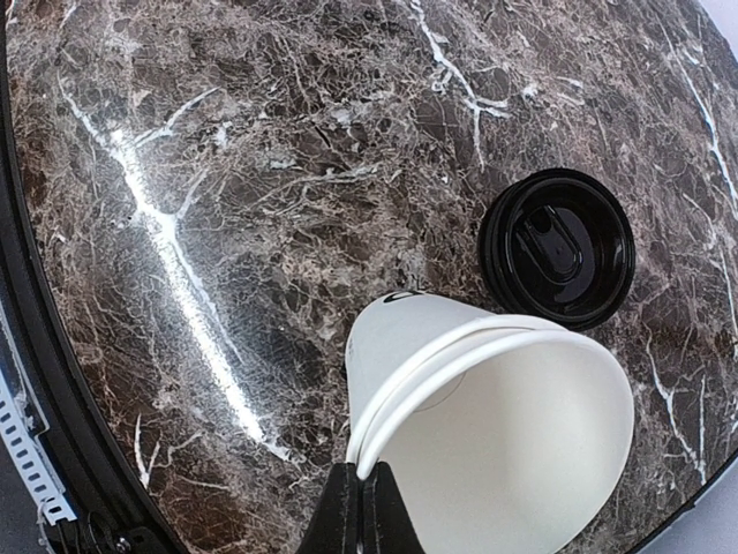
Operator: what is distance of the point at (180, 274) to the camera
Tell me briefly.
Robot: 9.2 inches.
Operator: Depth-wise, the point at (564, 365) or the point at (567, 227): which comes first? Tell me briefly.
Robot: The point at (564, 365), by the look of it.
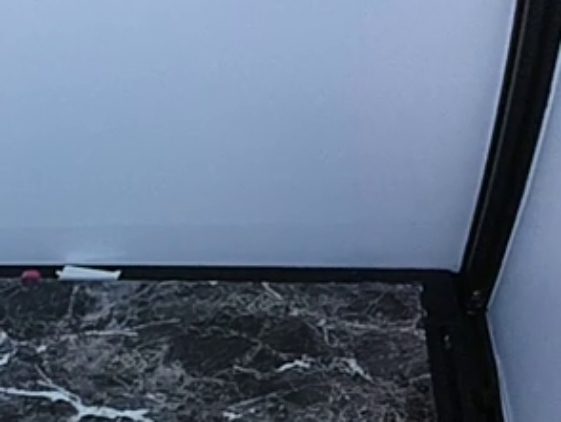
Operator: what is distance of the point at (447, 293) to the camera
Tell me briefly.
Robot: 23.5 inches.
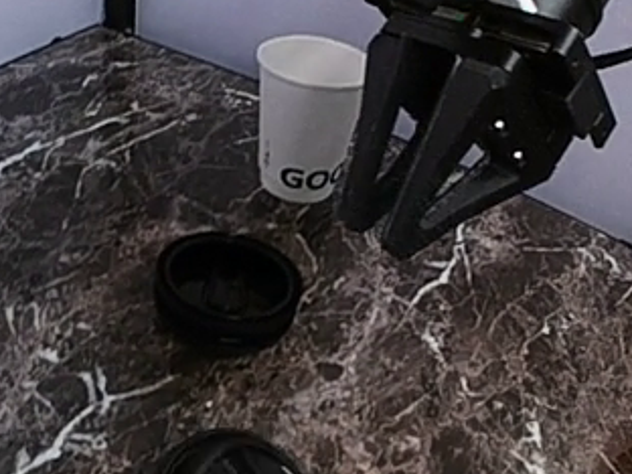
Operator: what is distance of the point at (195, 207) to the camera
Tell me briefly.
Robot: 20.6 inches.
